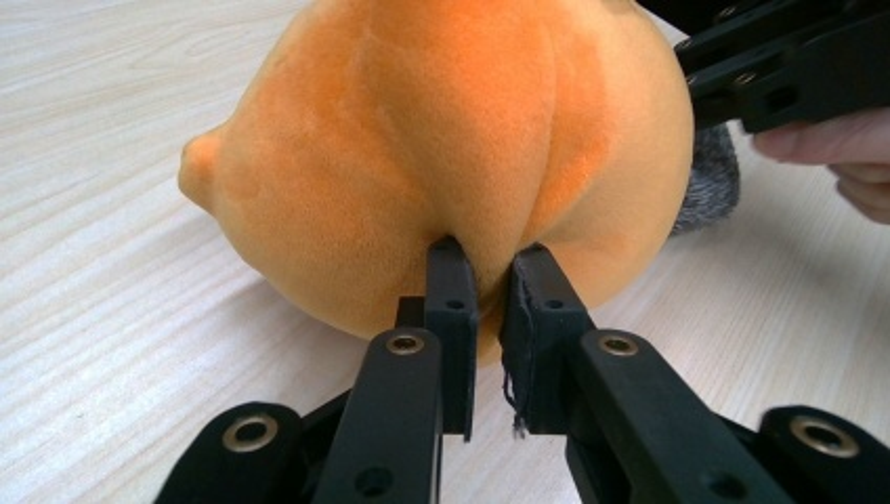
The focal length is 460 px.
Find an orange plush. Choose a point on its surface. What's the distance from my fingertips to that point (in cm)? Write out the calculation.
Where the fingertips would meet: at (483, 282), depth ≈ 11.4 cm
Orange plush: at (471, 120), depth ≈ 8.0 cm
Forward = object depth − fingertip depth = 8.0 − 11.4 = -3.4 cm
Right of the fingertips ≈ -0.5 cm
Down from the fingertips ≈ -3.1 cm
Straight-line distance = √(forward² + right² + down²) = √((-3.4)² + (-0.5)² + (-3.1)²) = 4.6 cm
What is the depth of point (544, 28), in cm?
8.3
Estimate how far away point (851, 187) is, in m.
0.18
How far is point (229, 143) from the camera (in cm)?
10.5
